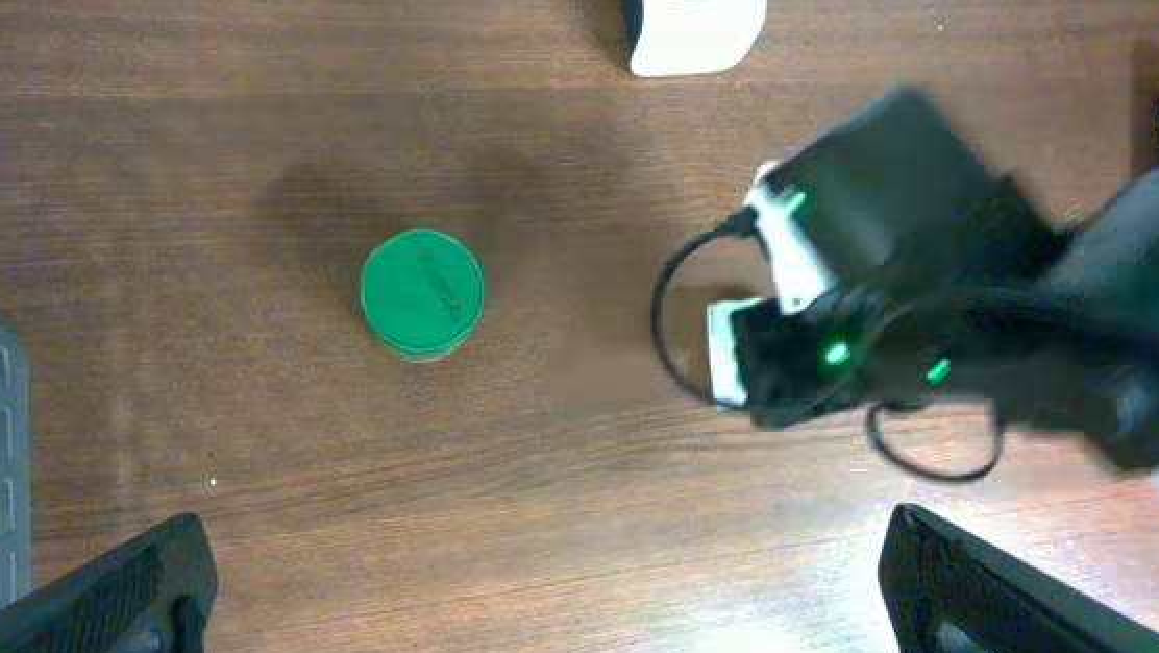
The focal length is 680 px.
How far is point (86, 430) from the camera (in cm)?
39.2
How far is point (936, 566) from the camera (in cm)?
8.3
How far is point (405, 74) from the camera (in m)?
0.466
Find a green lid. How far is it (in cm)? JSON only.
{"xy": [422, 284], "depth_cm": 36.3}
